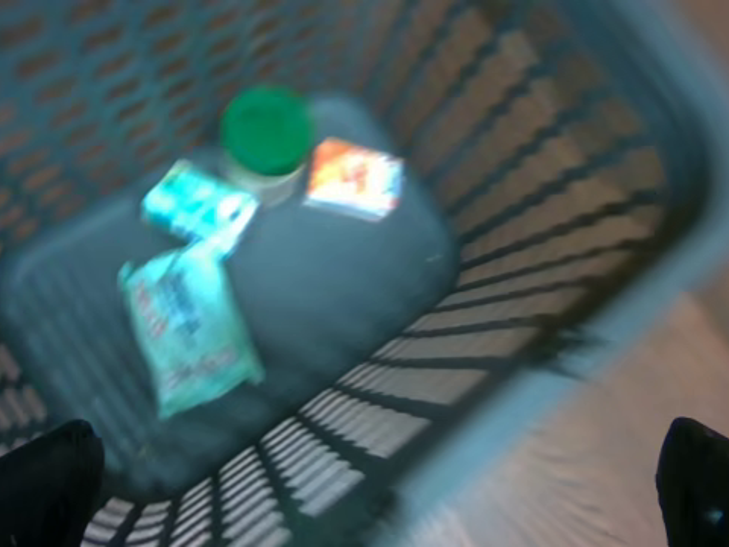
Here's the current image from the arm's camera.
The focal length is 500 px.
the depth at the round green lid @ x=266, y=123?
approx. 14.4 in
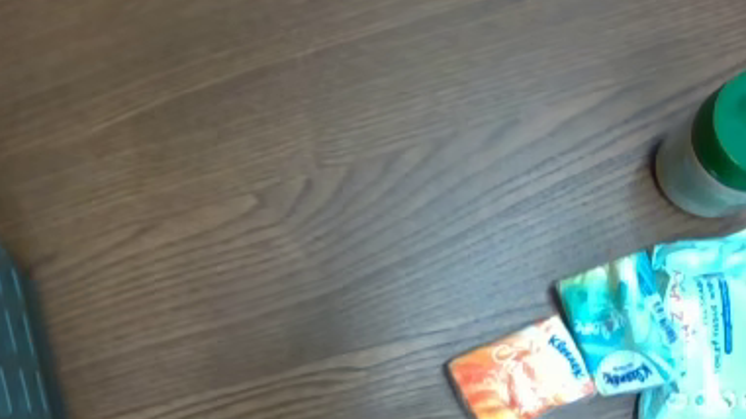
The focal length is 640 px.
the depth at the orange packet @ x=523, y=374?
approx. 14.7 in
